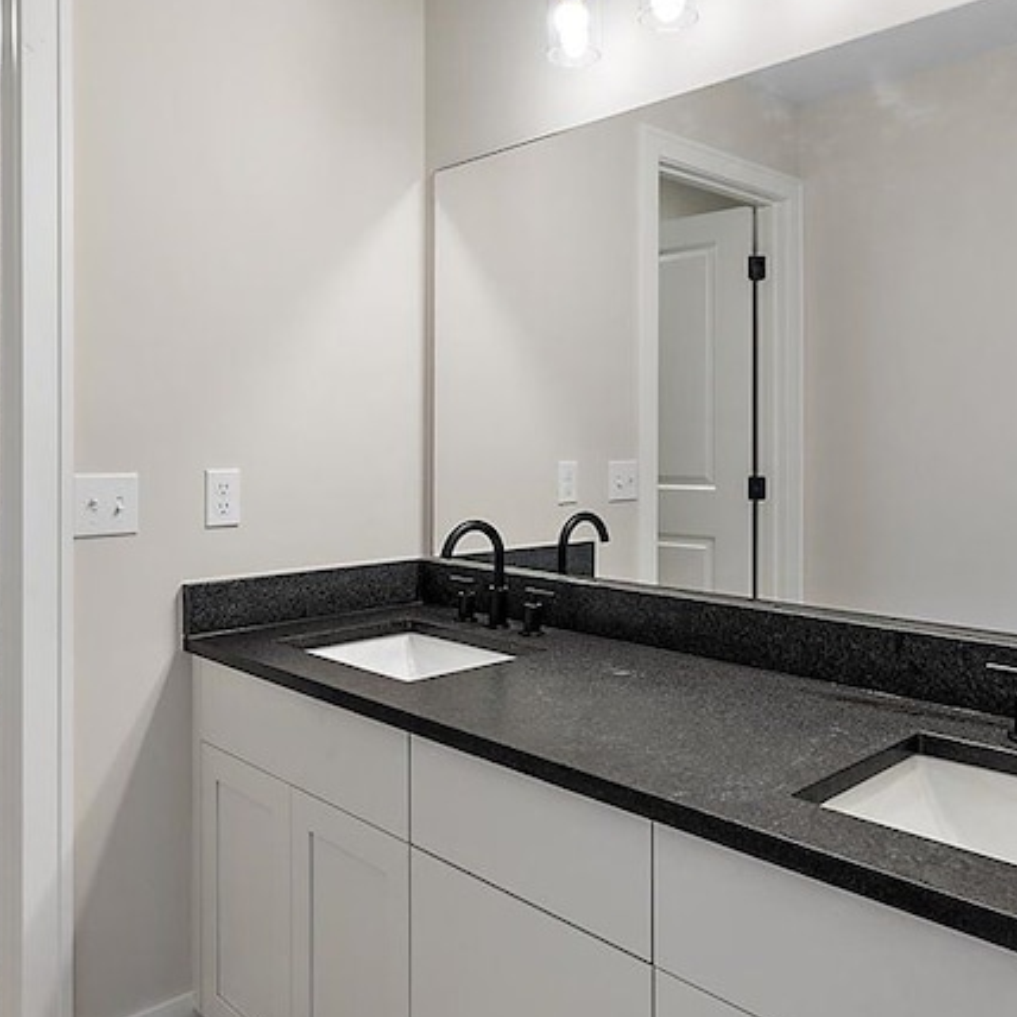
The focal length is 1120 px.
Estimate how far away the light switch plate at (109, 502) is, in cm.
201.0
